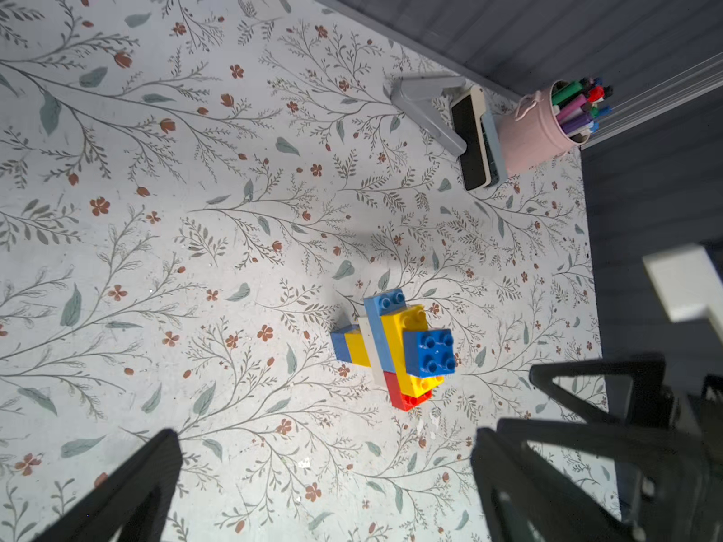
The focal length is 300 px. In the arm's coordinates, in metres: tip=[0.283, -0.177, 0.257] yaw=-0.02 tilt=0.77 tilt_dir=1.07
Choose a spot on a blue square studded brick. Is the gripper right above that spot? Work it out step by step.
Blue square studded brick: at (428, 345)
Where the gripper would land: (225, 369)
Error right in the picture ≈ 0.123 m
Error up in the picture ≈ 0.024 m
Picture right, in the arm's axes = (cos(yaw), sin(yaw)) = (cos(-0.02), sin(-0.02)) = (1.000, -0.020)
Picture up, in the arm's axes = (-sin(yaw), cos(yaw)) = (0.020, 1.000)
Move = error right * picture right + error up * picture up = 0.123 * (1.000, -0.020) + 0.024 * (0.020, 1.000) = (0.123, 0.022) m
New position = tip + move = (0.283, -0.177) + (0.123, 0.022) = (0.406, -0.155) m
Length of the move = sqrt(0.123^2 + 0.022^2) = 0.125 m
Lined up (within 0.02 m)? 0.125 >= 0.02, so no
